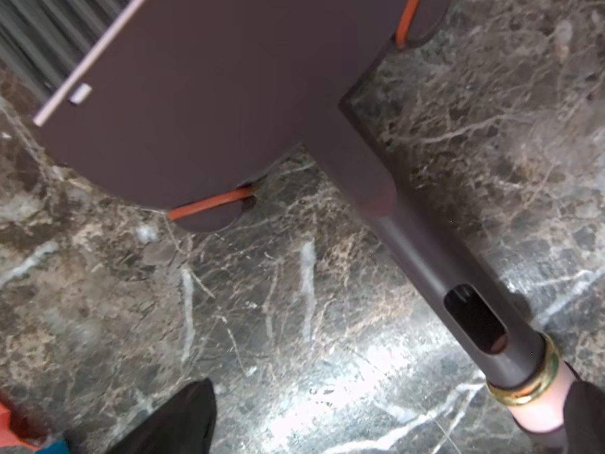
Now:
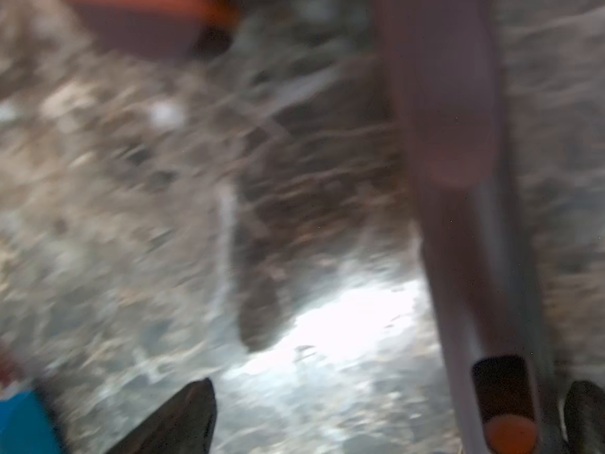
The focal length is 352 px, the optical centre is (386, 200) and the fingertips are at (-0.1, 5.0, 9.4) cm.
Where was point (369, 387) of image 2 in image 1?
[297, 388]
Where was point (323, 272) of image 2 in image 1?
[252, 312]
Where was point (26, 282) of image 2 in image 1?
[61, 355]
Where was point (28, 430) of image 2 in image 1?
out of view
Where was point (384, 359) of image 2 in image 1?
[301, 364]
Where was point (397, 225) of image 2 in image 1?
[290, 274]
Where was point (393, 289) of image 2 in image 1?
[297, 315]
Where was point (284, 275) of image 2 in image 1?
[228, 319]
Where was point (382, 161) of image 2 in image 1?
[274, 238]
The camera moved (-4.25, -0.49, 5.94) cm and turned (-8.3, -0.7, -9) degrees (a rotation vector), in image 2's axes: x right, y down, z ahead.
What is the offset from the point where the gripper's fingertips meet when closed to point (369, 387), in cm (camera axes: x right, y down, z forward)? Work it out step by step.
Same point in image 1: (297, 388)
Lens distortion: small
Without the rotation = (297, 388) rotated by (8.3, 0.7, 9) degrees = (284, 312)
Shift in x = 284 − 369 = -85 px
Pixels from centre = 284 − 386 = -102 px
Depth = (focal length × move right − pixels from centre × move ahead) / shift = (352 × (-4.25) − (-102) × 5.94) / (-85) = (-1496 − (-605.88)) / (-85) = -890.12 / (-85) = 10.5 cm
Right of the camera ≈ -0.5 cm
Down from the camera ≈ 5.2 cm
From the fingertips = (right, down, depth) − fingertips = (-0.5, 5.2, 10.5) − (-0.1, 5.0, 9.4) = (-0.4, 0.2, 1.1) cm
Between the fingers? maybe
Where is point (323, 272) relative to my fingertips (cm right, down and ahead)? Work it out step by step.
Same point in image 1: (252, 312)
Lens distortion: small
Without the rotation = (252, 312) rotated by (8.3, 0.7, 9) degrees = (249, 237)
Shift in x = 249 − 323 = -74 px
Pixels from centre = 249 − 386 = -137 px
Depth = (focal length × move right − pixels from centre × move ahead) / shift = (352 × (-4.25) − (-137) × 5.94) / (-74) = (-1496 − (-813.78)) / (-74) = -682.22 / (-74) = 9.2 cm
Right of the camera = (x − centre x) × depth / focal length = (323 − 386) × 9.2 / 352 = -1.6 cm
Down from the camera = (y − centre y) × depth / focal length = (272 − 200) × 9.2 / 352 = 1.9 cm
From the fingertips = (right, down, depth) − fingertips = (-1.6, 1.9, 9.2) − (-0.1, 5.0, 9.4) = (-1.5, -3.1, -0.2) cm
Between the fingers? no
